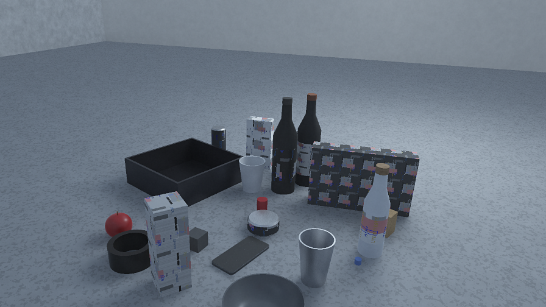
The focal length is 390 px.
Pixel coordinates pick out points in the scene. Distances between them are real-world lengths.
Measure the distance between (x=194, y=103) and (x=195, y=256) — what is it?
139.9 centimetres

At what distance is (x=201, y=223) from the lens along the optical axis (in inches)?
41.54

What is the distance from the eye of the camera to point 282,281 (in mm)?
805

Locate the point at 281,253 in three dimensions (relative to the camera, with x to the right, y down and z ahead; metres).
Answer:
(0.021, 0.242, 0.946)

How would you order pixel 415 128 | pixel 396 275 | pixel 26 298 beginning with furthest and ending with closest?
pixel 415 128, pixel 396 275, pixel 26 298

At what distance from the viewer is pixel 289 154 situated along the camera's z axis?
117.6 cm

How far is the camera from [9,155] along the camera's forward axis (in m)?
1.428

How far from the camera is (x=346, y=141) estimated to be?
1.705 meters

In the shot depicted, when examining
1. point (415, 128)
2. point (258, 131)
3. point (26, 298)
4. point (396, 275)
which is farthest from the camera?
point (415, 128)

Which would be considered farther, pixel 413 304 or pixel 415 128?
pixel 415 128

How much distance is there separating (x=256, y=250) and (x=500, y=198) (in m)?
0.839

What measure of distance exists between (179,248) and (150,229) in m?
0.068

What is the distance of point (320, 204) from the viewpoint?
1166mm

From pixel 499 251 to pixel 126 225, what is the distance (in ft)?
3.073

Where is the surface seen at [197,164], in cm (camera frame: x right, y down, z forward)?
(-27.3, 3.9, 141.2)

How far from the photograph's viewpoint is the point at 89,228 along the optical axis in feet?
3.326

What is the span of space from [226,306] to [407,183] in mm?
615

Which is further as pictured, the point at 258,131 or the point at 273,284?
the point at 258,131

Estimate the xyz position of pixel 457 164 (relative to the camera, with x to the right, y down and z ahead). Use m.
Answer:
(0.713, 0.044, 1.506)

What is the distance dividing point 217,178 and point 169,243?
0.456 meters

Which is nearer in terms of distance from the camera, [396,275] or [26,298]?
[26,298]

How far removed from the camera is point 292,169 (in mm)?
1204

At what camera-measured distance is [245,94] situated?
245.6cm
